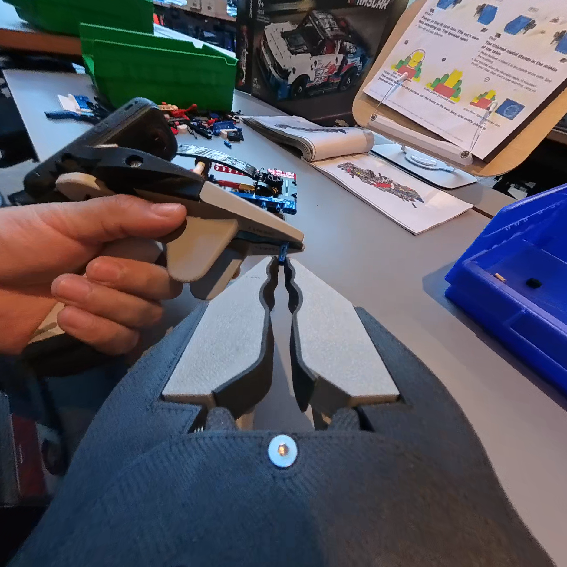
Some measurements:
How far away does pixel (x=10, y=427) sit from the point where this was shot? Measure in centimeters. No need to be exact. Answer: I'd say 18cm.
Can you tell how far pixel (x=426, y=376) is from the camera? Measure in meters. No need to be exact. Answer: Maybe 0.07m.
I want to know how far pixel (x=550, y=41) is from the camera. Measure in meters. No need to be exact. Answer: It's 0.38m away.
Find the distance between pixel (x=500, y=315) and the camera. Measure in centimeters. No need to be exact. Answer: Depth: 22cm.
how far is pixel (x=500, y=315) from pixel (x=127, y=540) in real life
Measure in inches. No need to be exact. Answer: ~11in
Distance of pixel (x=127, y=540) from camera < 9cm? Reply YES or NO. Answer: YES.
